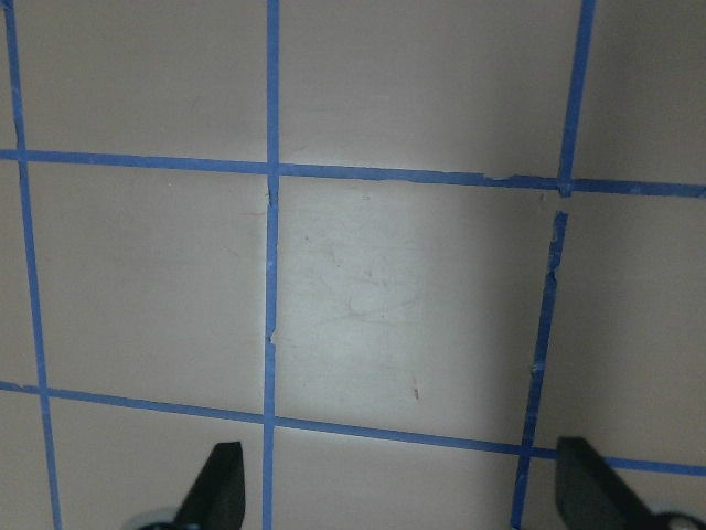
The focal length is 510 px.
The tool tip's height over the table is 28.8 centimeters.
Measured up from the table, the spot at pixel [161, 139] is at 0.0 centimeters.
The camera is 43.2 centimeters above the table.
